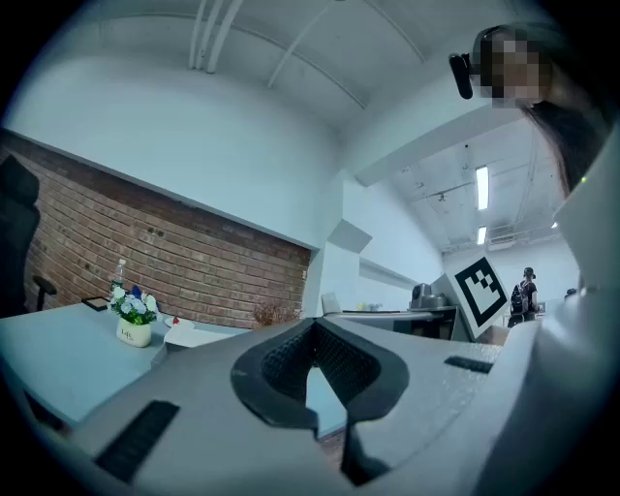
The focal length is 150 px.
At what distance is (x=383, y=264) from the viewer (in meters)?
1.631

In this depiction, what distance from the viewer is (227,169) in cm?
83.2

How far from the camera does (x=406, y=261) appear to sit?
207.5 cm

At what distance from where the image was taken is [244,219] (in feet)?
2.820

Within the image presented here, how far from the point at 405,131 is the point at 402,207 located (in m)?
1.825

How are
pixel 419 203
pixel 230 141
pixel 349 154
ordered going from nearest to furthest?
pixel 230 141 → pixel 349 154 → pixel 419 203

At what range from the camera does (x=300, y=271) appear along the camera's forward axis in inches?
46.43

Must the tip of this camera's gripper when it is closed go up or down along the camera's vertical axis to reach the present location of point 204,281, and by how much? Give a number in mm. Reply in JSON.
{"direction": "down", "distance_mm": 157}

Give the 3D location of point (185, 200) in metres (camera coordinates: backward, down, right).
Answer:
(-0.693, -0.281, -0.747)

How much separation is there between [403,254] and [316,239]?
1.668m

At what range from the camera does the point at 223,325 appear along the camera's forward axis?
77.9cm

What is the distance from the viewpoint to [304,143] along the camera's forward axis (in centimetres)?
129.8

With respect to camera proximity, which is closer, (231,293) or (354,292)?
(231,293)

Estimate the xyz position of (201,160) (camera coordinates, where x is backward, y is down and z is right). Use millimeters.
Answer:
(-732, -562, -710)

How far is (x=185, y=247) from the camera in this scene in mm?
735

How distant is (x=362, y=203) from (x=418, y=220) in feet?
8.609

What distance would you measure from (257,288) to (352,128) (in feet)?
6.973

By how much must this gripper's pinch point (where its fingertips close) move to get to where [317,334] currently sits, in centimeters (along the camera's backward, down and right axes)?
(1.4, 1.0, -0.3)

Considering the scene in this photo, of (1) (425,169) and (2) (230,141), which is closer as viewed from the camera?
(2) (230,141)

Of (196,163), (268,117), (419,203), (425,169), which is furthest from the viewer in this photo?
(419,203)

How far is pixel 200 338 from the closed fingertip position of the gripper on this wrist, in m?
0.556

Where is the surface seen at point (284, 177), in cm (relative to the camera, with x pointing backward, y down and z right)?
(-108.9, -55.2, -21.2)

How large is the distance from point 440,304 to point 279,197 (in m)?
1.079

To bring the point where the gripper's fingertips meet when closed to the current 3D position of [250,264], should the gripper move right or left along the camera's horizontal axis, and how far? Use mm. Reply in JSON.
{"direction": "left", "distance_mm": 424}

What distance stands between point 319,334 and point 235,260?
3.143ft

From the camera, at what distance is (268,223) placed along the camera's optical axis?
3.121ft

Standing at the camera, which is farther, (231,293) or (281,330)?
(231,293)
